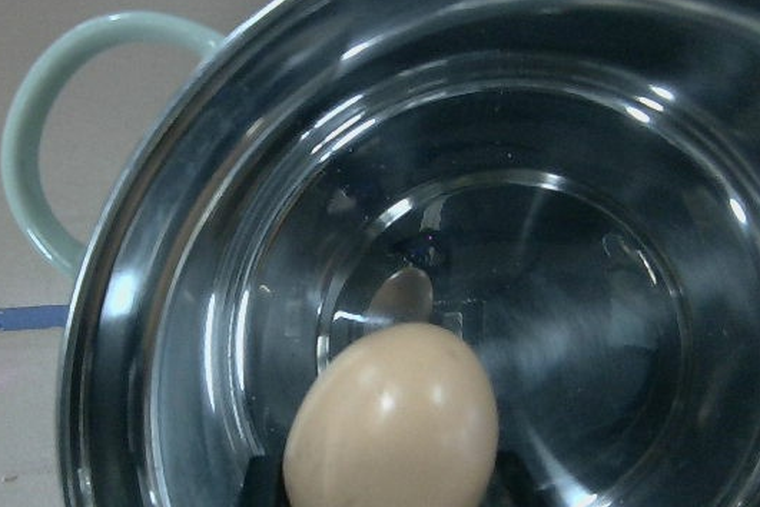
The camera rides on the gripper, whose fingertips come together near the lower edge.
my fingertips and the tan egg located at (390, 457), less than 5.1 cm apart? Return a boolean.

true

